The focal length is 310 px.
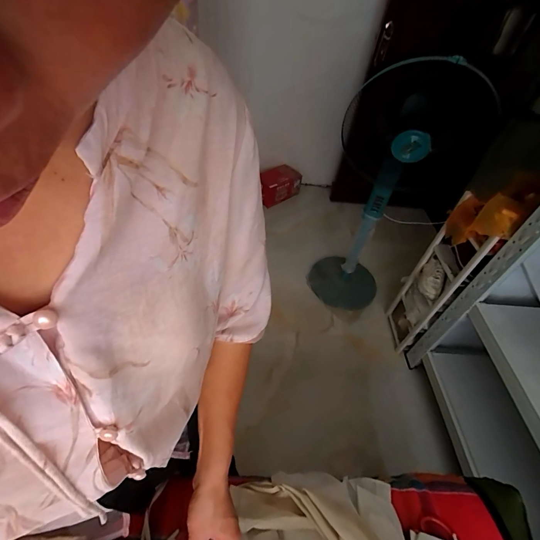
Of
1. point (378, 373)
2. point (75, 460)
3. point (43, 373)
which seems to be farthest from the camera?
point (378, 373)

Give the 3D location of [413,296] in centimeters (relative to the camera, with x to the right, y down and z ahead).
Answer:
(63.4, 11.7, 135.6)

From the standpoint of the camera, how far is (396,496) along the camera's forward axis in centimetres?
66.8

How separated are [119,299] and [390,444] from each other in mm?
1507

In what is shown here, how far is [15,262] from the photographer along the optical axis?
16.9 centimetres

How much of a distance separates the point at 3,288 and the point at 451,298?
130.2 centimetres

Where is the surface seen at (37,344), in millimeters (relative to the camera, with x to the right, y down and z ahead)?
(-138, 44, 183)

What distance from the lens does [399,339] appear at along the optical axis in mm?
1466

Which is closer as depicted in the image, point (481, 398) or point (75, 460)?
point (75, 460)

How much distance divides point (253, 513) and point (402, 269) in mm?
1190

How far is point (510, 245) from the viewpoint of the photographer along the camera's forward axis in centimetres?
90.0

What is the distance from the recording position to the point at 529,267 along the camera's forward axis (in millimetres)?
908

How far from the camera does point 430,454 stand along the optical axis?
3.917 feet

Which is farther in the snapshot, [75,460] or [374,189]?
[374,189]

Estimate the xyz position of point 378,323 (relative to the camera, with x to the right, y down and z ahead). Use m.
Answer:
(0.558, 0.273, 1.574)

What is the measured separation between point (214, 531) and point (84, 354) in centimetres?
35.1

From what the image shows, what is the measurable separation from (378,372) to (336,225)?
2.804 feet

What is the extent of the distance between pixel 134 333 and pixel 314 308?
151.1 centimetres

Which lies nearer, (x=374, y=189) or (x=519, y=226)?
(x=519, y=226)

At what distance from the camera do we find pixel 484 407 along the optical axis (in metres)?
0.991

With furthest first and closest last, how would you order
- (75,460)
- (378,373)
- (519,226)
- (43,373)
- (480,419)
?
(378,373)
(480,419)
(519,226)
(75,460)
(43,373)

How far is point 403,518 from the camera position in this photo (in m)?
0.641

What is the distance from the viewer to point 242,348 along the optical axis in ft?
1.395
